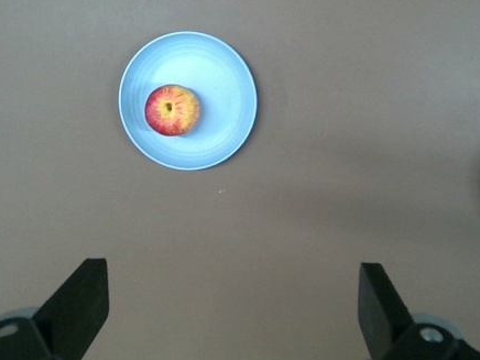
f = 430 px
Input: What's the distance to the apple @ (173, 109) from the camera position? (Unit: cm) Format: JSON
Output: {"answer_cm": 57.5}
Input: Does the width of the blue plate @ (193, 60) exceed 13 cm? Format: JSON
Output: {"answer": true}
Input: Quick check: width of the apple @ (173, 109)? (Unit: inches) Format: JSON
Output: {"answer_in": 2.8}
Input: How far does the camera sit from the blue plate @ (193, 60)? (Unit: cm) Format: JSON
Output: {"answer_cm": 62.6}
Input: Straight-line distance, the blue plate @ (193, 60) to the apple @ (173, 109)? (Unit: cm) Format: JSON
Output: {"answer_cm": 9.2}
